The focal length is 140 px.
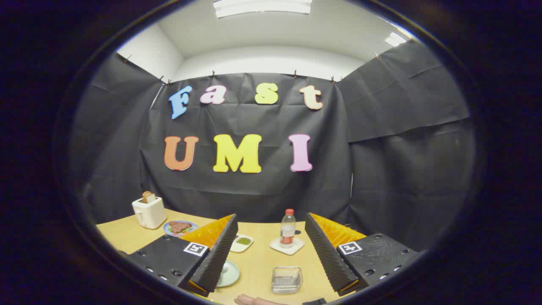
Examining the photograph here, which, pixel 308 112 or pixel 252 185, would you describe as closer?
pixel 252 185

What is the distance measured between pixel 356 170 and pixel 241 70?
4.656 feet

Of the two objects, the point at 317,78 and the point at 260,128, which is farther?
the point at 317,78

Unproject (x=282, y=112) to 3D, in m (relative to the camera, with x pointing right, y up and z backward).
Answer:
(0.059, 0.393, -1.039)

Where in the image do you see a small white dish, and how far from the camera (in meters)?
(242, 242), 0.479 meters

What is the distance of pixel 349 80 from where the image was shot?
2.969 ft

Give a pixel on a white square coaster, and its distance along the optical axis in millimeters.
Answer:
(288, 246), 450 millimeters

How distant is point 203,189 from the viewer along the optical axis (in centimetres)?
86.7

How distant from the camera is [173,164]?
2.710 ft

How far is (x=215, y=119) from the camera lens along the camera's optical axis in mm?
938

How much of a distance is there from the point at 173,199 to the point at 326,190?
3.936 ft

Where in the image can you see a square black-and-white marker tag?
(195, 248)

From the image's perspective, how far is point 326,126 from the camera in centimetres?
103.0

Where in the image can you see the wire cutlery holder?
(286, 279)

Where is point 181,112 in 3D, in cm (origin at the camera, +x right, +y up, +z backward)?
(-77.2, 40.8, -87.7)

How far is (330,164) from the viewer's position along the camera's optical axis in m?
0.98

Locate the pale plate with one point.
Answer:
(229, 274)

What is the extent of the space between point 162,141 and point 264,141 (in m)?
0.85

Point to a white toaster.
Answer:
(149, 212)

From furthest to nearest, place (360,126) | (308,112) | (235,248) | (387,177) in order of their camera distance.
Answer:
1. (308,112)
2. (360,126)
3. (387,177)
4. (235,248)

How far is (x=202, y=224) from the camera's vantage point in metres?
0.61

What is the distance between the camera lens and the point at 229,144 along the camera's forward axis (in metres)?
0.95

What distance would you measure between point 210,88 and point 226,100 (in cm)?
22.3
